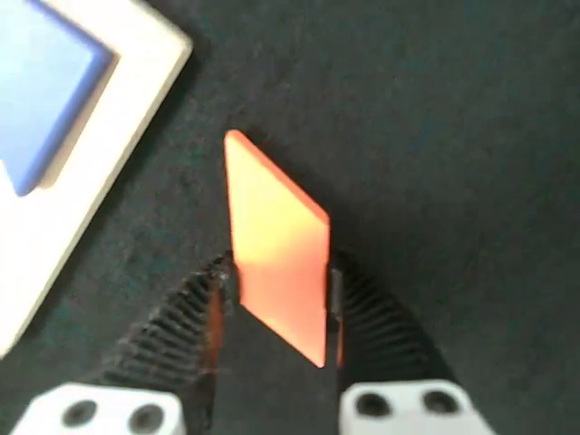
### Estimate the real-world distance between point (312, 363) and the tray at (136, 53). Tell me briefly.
Around 4.3 inches.

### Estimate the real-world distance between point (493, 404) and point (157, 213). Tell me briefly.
Around 5.3 inches.

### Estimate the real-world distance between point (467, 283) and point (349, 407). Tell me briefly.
Around 2.7 inches.

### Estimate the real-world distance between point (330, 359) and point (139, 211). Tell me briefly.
Around 3.1 inches.

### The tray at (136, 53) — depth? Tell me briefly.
3.7 inches from the camera.

